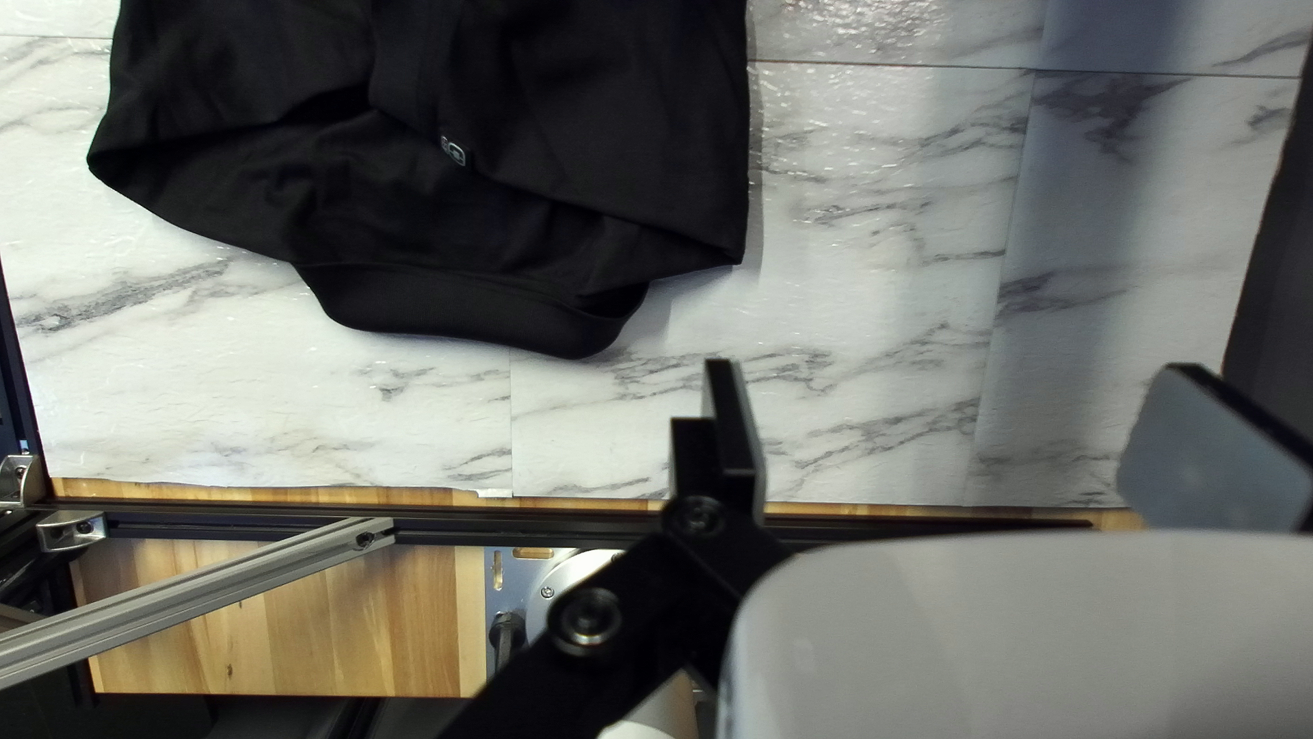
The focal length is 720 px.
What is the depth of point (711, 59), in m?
0.398
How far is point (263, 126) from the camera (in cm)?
41.0
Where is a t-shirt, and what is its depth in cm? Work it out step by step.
Position in the image: (546, 150)
Endpoints: (100, 179), (748, 179)
Apparent size = 748 − 100 = 648 px
True size ≈ 36.1 cm
Distance from the camera = focal length × true size ÷ apparent size = 720 × 36.1 ÷ 648 = 40.1 cm
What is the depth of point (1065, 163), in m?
0.432
